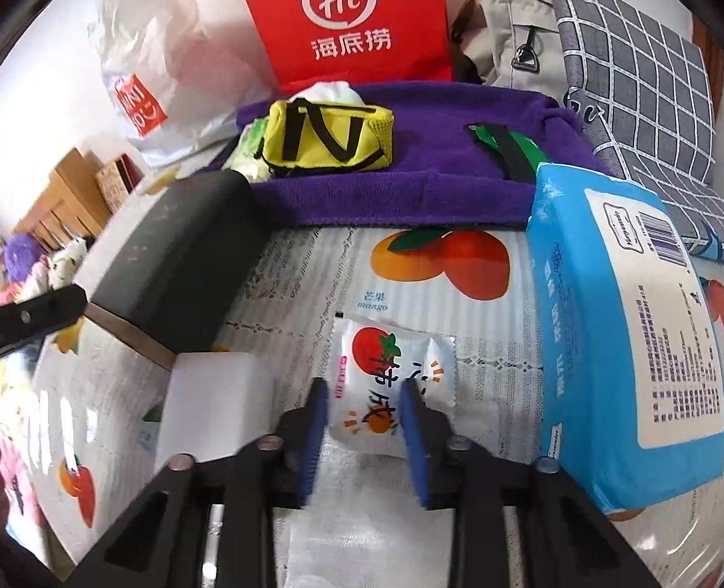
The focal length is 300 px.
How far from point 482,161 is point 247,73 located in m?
0.335

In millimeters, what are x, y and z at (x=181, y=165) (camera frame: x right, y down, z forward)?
(-262, -192, 346)

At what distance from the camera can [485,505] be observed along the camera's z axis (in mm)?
49

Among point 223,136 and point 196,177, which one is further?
point 223,136

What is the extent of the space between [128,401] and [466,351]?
226 mm

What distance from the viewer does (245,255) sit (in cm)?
18.1

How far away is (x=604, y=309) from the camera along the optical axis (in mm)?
76

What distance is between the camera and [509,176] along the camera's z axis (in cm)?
18.0

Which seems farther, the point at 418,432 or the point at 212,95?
the point at 212,95

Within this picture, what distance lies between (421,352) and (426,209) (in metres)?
0.093

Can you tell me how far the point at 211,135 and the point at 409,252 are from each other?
339 millimetres

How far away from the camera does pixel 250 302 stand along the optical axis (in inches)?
7.12

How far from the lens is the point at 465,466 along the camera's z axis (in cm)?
6.5

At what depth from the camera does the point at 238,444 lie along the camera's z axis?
0.335 feet

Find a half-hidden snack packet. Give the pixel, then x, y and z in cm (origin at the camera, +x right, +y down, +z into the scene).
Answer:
(387, 369), at (1.0, 3.0, 11.5)

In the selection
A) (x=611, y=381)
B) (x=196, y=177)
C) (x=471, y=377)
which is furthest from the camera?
(x=196, y=177)

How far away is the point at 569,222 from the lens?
0.327 feet

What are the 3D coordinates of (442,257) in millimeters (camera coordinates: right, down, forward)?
(48, -22, 172)
